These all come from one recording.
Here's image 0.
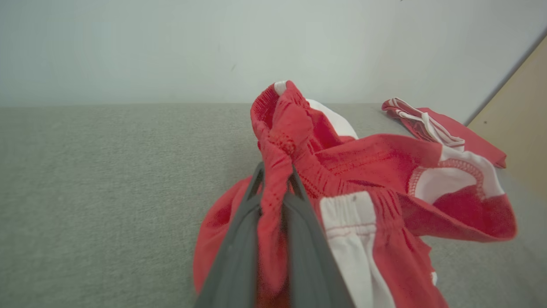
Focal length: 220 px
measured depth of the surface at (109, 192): 16.0 cm.
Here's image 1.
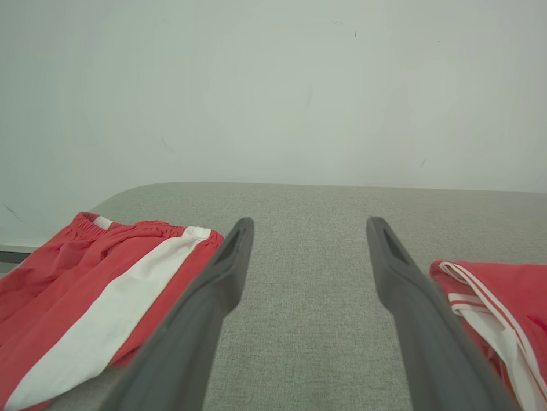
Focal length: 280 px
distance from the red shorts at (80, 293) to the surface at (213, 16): 53.3 cm.
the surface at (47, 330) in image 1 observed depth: 19.5 cm.
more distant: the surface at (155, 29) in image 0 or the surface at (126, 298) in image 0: The surface at (155, 29) in image 0.
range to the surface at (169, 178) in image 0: 18.4 cm.
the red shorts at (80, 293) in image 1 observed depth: 21.8 cm.
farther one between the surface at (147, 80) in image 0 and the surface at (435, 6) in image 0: The surface at (435, 6) in image 0.
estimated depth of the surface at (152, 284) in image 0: 12.3 cm.
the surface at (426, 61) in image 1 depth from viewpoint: 52.3 cm.
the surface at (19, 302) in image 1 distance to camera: 23.1 cm.
